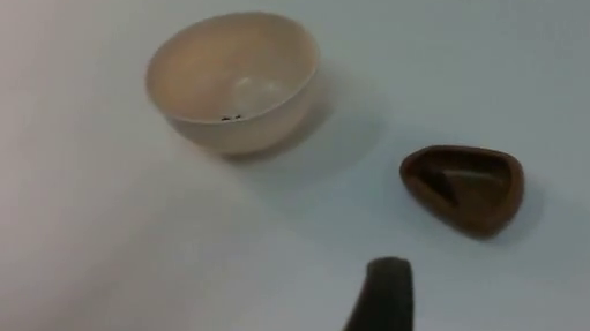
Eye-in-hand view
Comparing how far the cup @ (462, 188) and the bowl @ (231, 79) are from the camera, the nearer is the cup.
